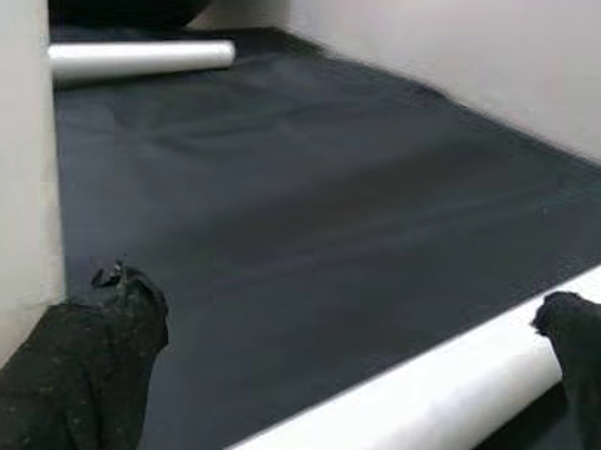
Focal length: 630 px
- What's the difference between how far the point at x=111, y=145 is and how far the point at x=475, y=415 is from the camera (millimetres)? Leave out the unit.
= 262
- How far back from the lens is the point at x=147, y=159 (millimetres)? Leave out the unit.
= 451
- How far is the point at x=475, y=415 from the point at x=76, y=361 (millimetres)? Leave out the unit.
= 169
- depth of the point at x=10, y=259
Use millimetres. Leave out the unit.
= 81
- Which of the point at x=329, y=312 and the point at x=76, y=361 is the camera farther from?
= point at x=329, y=312
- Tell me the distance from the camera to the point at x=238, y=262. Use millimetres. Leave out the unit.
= 330
